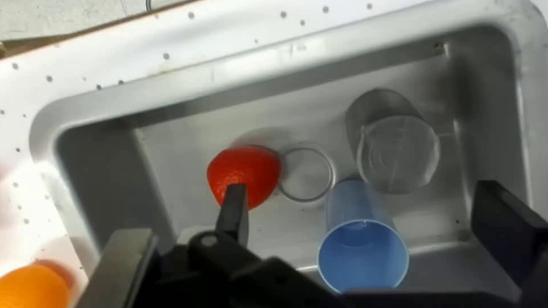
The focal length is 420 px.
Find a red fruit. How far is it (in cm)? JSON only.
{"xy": [245, 165], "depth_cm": 24.9}
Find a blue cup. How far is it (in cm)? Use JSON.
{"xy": [363, 256], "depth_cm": 23.0}
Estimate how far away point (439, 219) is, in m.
0.278
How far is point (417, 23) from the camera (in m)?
0.175
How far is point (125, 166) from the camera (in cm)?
26.6
